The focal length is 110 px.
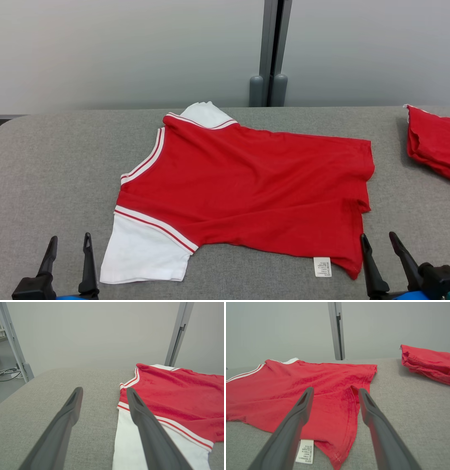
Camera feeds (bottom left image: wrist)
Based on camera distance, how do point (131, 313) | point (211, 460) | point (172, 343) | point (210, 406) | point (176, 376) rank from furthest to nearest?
point (172, 343), point (131, 313), point (176, 376), point (210, 406), point (211, 460)

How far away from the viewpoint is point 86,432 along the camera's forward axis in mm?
202

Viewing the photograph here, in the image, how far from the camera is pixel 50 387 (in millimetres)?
326

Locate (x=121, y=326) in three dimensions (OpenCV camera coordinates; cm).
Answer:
(5.2, -32.6, 61.9)

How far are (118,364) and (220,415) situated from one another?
581 mm

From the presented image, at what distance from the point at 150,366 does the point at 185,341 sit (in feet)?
1.375

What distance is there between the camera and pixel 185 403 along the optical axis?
251 mm

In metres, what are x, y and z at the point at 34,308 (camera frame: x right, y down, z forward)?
(-0.441, -0.440, 0.605)

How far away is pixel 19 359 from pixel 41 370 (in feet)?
0.832

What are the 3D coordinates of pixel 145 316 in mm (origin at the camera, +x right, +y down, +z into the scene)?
(171, -359, 583)

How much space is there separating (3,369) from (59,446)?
169.5 cm

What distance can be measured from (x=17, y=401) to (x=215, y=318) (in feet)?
2.958

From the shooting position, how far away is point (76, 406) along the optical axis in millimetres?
83

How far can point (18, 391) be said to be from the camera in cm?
32.6

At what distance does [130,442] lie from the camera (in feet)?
0.607

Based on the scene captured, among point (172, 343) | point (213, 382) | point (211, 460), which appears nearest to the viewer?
point (211, 460)

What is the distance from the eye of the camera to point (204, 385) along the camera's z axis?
0.997ft

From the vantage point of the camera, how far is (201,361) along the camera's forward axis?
0.685m

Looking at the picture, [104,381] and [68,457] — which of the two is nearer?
[68,457]

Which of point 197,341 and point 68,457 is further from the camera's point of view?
point 197,341

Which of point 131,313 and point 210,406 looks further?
point 131,313

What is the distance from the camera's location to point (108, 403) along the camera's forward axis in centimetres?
26.3

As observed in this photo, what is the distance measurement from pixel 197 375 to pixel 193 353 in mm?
404
